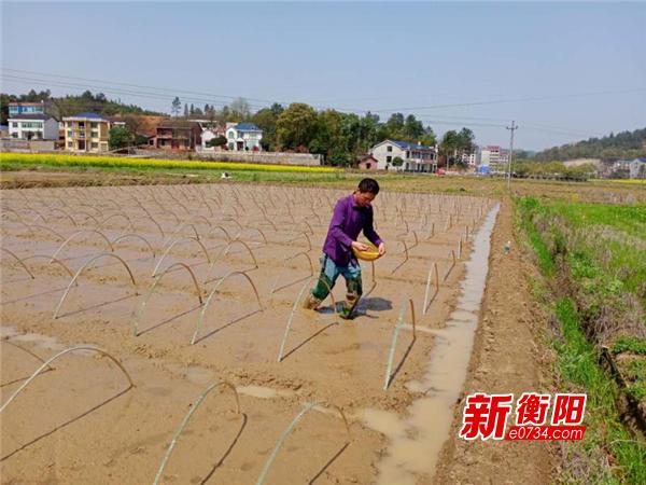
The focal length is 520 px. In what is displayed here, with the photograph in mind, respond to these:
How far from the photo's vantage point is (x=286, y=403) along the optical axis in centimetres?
379

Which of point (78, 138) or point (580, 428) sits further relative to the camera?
point (78, 138)

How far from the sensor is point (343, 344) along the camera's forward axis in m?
5.02

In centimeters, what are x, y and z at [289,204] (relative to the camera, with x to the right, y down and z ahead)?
(-123, -139, 1880)

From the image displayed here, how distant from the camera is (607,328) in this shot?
18.7 feet

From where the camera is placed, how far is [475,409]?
3.38 metres

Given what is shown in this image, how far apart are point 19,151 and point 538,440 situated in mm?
52015

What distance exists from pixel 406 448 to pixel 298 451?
2.31 feet

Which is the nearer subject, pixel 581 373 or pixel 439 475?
pixel 439 475

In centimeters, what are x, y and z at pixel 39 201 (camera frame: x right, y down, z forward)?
(-868, -127, 1585)

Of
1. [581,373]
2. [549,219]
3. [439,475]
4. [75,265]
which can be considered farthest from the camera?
[549,219]

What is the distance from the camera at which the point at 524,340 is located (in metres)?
5.24

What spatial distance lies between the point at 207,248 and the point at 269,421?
6.39m

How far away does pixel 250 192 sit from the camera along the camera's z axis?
23.5 meters

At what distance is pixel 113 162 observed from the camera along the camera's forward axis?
38219 millimetres

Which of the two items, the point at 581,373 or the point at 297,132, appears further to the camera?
the point at 297,132

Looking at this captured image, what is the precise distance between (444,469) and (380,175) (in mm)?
47508

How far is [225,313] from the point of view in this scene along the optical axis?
229 inches

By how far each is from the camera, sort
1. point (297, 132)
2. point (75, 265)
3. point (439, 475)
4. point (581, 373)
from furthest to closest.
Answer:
point (297, 132), point (75, 265), point (581, 373), point (439, 475)

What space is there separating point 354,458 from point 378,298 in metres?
3.72

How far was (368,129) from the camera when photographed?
73.3 metres

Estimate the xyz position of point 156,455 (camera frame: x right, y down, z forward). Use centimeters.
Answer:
(-98, 125, 306)

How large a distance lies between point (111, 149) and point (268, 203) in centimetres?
4561
